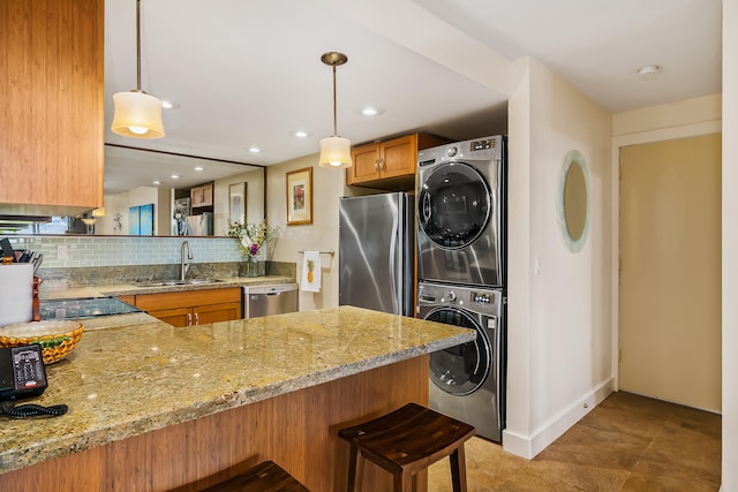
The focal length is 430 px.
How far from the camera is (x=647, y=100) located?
321cm

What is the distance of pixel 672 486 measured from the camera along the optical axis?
221 cm

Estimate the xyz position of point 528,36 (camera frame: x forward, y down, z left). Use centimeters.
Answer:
(219, -108, -82)

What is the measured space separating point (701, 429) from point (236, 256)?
13.9 feet

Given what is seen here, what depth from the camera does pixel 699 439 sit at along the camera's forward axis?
273 centimetres

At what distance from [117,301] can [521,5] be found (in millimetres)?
2786

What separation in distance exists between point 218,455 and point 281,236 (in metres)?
3.52

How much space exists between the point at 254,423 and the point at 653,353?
11.3ft

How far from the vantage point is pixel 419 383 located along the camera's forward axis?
1761 millimetres

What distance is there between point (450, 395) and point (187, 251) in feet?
9.61

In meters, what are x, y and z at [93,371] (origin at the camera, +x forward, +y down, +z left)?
(1.12, 0.33, 0.72)

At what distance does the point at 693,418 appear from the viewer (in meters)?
3.05

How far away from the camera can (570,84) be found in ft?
9.48

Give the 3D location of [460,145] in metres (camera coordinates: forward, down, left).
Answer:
(2.78, -0.65, -0.60)

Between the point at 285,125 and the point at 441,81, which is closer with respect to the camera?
the point at 441,81

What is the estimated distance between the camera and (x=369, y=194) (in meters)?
4.07

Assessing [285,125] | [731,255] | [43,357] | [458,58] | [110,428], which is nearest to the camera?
[110,428]

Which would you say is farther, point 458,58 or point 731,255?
point 458,58

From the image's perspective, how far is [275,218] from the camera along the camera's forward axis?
4680 mm

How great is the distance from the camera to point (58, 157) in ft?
3.99

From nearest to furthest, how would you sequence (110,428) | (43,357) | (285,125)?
(110,428)
(43,357)
(285,125)

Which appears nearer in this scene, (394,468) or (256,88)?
(394,468)

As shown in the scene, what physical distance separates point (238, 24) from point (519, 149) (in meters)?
1.65
